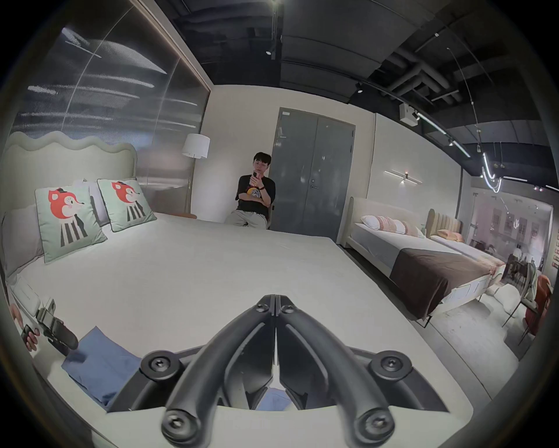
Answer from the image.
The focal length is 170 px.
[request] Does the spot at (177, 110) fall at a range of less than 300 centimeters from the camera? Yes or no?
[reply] yes
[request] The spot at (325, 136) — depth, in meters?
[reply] about 2.609 meters
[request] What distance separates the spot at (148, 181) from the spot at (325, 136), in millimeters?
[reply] about 2811 millimeters
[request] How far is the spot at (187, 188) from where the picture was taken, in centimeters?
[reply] about 248.5 centimeters
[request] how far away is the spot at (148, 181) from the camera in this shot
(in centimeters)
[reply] about 151.7 centimeters
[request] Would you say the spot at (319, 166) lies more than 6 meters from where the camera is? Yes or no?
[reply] no
